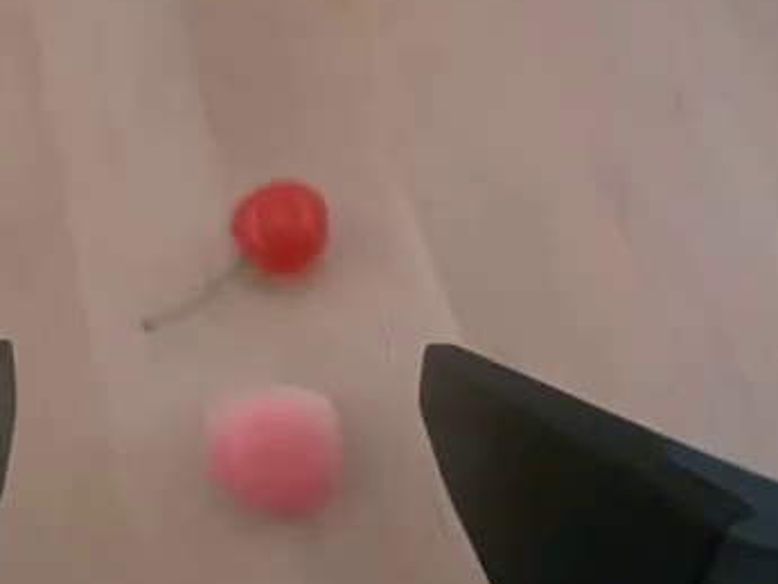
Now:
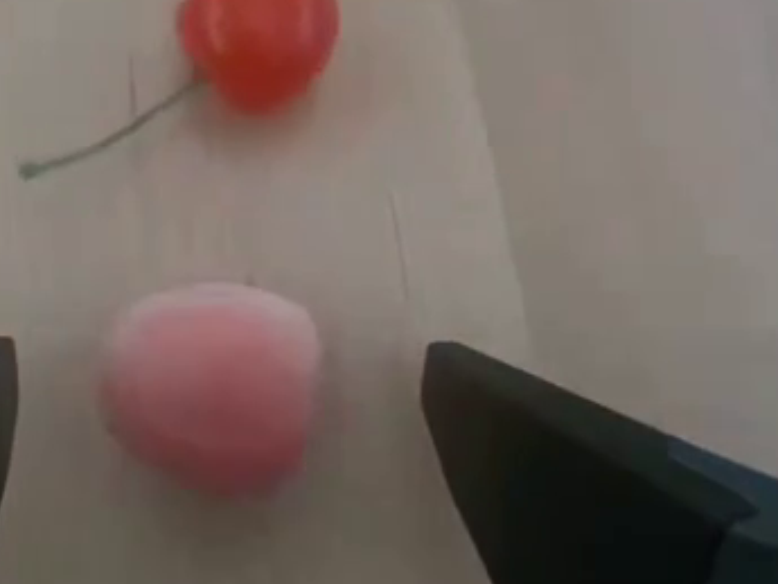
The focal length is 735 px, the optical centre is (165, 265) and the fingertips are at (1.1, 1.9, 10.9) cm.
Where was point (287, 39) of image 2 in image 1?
[299, 230]
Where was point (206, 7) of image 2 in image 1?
[246, 217]
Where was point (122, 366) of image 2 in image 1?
[218, 439]
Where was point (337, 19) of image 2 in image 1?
[326, 216]
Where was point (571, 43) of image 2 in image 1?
[491, 214]
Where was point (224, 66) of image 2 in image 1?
[261, 250]
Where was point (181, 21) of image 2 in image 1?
[231, 225]
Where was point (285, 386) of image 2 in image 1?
[320, 447]
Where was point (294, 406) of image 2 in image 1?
[328, 458]
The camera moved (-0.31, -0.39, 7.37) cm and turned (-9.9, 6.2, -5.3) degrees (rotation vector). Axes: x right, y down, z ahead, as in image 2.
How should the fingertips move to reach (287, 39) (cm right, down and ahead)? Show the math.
Same point in image 1: (299, 230)
Lens distortion: small
With the camera's turn undone = (299, 230) rotated by (9.9, -6.2, 5.3) degrees = (229, 111)
Shift in y = 111 − 39 = 72 px
Pixels from centre = 111 − 265 = -154 px
Depth = (focal length × move down − pixels from centre × move ahead) / shift = (735 × (-0.39) − (-154) × 7.37) / 72 = (-286.65 − (-1134.98)) / 72 = 848.33 / 72 = 11.8 cm
Right of the camera = (x − centre x) × depth / focal length = (287 − 165) × 11.8 / 735 = 2.0 cm
Down from the camera = (y − centre y) × depth / focal length = (39 − 265) × 11.8 / 735 = -3.6 cm
From the fingertips = (right, down, depth) − fingertips = (2.0, -3.6, 11.8) − (1.1, 1.9, 10.9) = (0.9, -5.5, 0.9) cm
Between the fingers? no
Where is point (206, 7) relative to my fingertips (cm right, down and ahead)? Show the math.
Same point in image 1: (246, 217)
Lens distortion: small
With the camera's turn undone = (246, 217) rotated by (9.9, -6.2, 5.3) degrees = (177, 92)
Shift in y = 92 − 7 = 85 px
Pixels from centre = 92 − 265 = -173 px
Depth = (focal length × move down − pixels from centre × move ahead) / shift = (735 × (-0.39) − (-173) × 7.37) / 85 = (-286.65 − (-1275.01)) / 85 = 988.36 / 85 = 11.6 cm
Right of the camera = (x − centre x) × depth / focal length = (206 − 165) × 11.6 / 735 = 0.6 cm
Down from the camera = (y − centre y) × depth / focal length = (7 − 265) × 11.6 / 735 = -4.1 cm
From the fingertips = (right, down, depth) − fingertips = (0.6, -4.1, 11.6) − (1.1, 1.9, 10.9) = (-0.5, -6.0, 0.7) cm
Between the fingers? no
